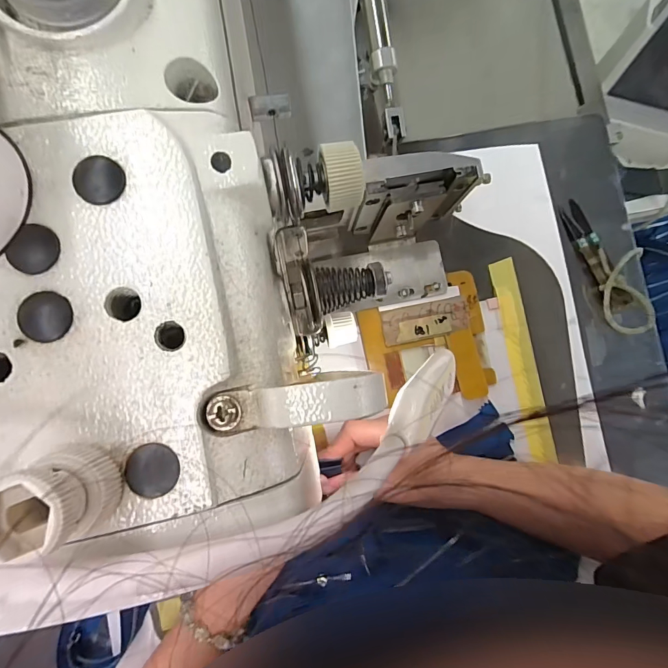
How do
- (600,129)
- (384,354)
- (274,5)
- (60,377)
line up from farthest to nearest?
(600,129)
(384,354)
(274,5)
(60,377)

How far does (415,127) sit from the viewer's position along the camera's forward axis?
40.2 centimetres

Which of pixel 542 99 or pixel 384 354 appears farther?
pixel 542 99

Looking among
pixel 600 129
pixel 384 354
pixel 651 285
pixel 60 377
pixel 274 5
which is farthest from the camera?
pixel 651 285

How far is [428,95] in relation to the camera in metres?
0.405

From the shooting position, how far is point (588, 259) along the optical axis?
385 millimetres

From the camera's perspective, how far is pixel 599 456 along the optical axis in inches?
14.60

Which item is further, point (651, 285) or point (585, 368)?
point (651, 285)

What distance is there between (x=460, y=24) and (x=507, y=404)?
373mm

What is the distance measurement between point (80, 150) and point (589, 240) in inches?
16.74

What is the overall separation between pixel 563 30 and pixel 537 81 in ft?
0.245

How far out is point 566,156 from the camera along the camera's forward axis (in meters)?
0.400

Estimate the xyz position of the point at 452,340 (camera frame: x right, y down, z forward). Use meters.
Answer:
(0.107, 0.006, 0.360)

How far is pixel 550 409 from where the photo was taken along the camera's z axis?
371 mm

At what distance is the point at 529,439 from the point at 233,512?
13.04 inches

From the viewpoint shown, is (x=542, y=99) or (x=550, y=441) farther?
(x=542, y=99)

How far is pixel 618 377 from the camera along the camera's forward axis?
0.380 m

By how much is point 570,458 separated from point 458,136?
330mm

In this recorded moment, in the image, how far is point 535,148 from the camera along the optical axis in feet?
1.309

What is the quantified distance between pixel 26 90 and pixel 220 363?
8.4cm

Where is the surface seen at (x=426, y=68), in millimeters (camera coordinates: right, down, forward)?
(92, -263, 403)

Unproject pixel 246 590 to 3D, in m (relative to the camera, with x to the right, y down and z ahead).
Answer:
(-0.066, 0.194, 0.291)

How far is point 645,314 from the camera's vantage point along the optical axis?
375 millimetres
